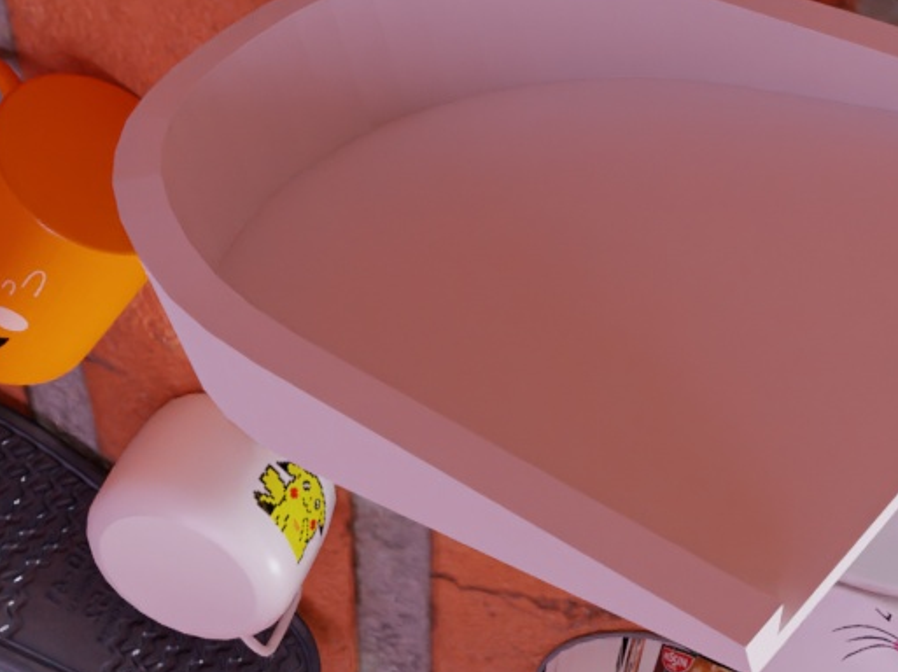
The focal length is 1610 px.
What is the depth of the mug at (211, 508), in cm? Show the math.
Endpoints: (108, 473), (298, 604)
Real size ≈ 10.0 cm
Apparent size = √((298 - 108)² + (604 - 473)²) = 231 px
Distance from the camera = focal length × real size / apparent size = 1610 × 10.0 / 231 = 69.7 cm
